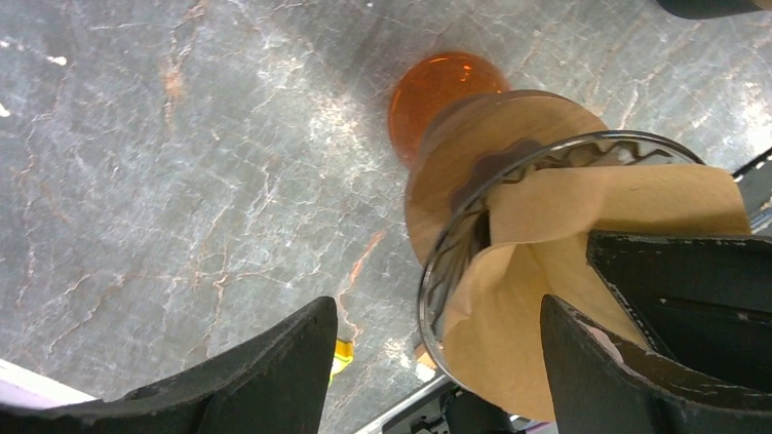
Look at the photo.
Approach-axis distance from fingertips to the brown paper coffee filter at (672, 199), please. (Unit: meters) Roughly 0.019 m
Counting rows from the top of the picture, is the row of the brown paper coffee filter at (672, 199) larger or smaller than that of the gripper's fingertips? Smaller
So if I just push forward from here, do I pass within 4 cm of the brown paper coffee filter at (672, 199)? No
